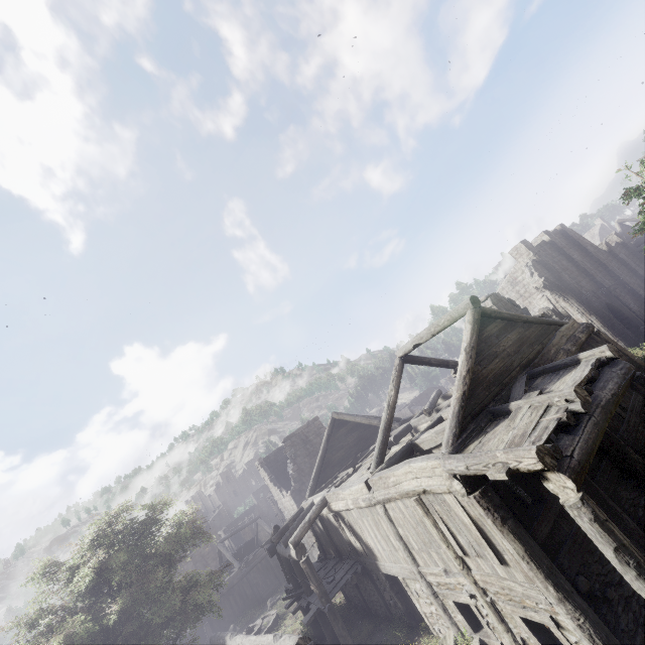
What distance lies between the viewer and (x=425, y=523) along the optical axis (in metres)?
9.26

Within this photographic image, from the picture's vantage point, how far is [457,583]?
29.5 feet

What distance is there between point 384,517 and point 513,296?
25475 mm

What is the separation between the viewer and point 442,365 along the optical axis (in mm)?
15359

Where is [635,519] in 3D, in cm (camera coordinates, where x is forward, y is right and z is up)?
(795, 771, -485)

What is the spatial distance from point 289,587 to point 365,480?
1150 centimetres

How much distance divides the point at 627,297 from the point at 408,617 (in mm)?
32409

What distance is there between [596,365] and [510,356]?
2.47 metres

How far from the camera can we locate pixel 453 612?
9.60 metres

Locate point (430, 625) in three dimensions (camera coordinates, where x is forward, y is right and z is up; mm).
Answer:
(10938, 3674, -10271)

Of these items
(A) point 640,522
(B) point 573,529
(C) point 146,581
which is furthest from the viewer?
(C) point 146,581

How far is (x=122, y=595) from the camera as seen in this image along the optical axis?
14891 millimetres

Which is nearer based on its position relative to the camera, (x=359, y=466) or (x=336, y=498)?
(x=336, y=498)

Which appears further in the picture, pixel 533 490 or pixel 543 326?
pixel 543 326

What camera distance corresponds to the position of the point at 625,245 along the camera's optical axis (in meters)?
36.6

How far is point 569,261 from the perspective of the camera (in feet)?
95.6

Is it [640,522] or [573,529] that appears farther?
[640,522]

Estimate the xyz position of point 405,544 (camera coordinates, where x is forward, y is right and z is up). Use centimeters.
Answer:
(1048, 270, -722)

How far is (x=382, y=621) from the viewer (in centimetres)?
1405

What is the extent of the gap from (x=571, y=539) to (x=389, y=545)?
622 centimetres

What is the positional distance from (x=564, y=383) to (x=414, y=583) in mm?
8371

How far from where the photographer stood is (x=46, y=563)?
1722cm

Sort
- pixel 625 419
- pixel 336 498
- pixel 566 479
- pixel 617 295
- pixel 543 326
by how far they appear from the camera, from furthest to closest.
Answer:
pixel 617 295 → pixel 336 498 → pixel 543 326 → pixel 625 419 → pixel 566 479
